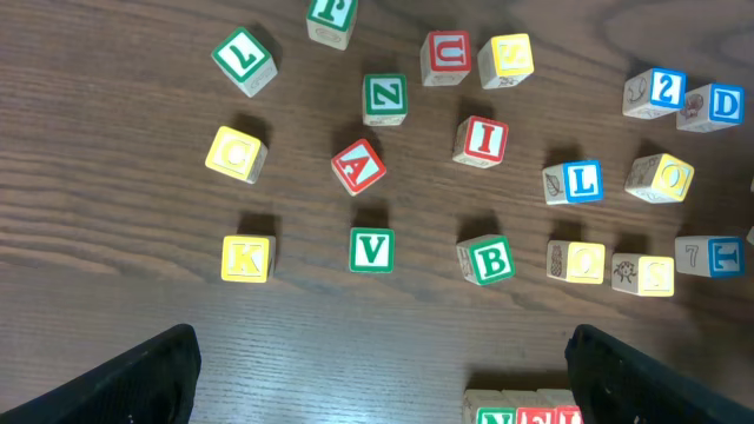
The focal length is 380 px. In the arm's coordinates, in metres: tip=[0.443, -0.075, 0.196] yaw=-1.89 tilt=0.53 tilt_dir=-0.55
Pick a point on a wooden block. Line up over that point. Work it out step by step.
Wooden block: pixel (359, 169)
Spot straight below the gripper: (343, 271)
Offset right in the image ≈ 0.009 m
Offset up in the image ≈ 0.074 m
Image right, in the arm's axes = (cos(yaw), sin(yaw)) = (cos(-1.89), sin(-1.89)) = (-0.314, -0.949)
Image up, in the arm's axes = (-sin(yaw), cos(yaw)) = (0.949, -0.314)
Move = offset right · image right + offset up · image up = 0.009 · (-0.314, -0.949) + 0.074 · (0.949, -0.314) = (0.067, -0.032) m
Target = tip + move = (0.443, -0.075) + (0.067, -0.032) = (0.510, -0.107) m
Length of the move = √(0.067² + (-0.032)²) = 0.074 m
Already lined up (within 0.02 m)? 0.074 ≥ 0.02, so no
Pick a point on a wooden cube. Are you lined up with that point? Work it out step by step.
Wooden cube: pixel (237, 157)
Spot straight below the gripper: (343, 271)
Offset right in the image ≈ -0.074 m
Offset up in the image ≈ 0.080 m
Image right, in the arm's axes = (cos(yaw), sin(yaw)) = (cos(-1.89), sin(-1.89)) = (-0.314, -0.949)
Image up, in the arm's axes = (-sin(yaw), cos(yaw)) = (0.949, -0.314)
Move = offset right · image right + offset up · image up = -0.074 · (-0.314, -0.949) + 0.080 · (0.949, -0.314) = (0.099, 0.045) m
Target = tip + move = (0.443, -0.075) + (0.099, 0.045) = (0.542, -0.030) m
Length of the move = √(0.099² + 0.045²) = 0.109 m
Lined up (within 0.02 m)? 0.109 ≥ 0.02, so no
